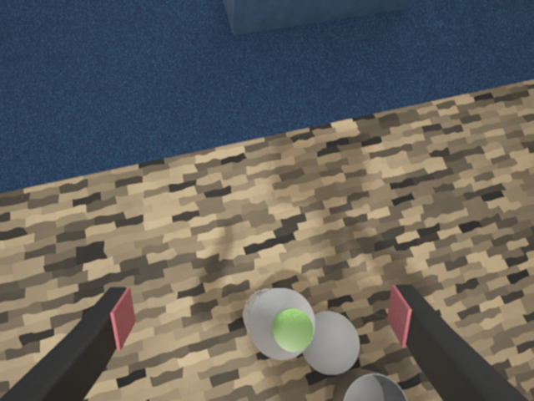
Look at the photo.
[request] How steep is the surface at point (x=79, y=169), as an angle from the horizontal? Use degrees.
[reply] 0
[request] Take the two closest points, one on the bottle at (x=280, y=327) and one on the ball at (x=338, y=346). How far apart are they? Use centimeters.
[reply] 1
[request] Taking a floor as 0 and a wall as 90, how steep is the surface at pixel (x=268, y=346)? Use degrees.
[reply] 63
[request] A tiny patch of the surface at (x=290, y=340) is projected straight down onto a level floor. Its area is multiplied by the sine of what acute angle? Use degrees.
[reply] 90
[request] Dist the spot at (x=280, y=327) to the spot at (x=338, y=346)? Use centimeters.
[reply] 13
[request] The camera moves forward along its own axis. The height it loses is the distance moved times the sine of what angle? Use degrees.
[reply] 73
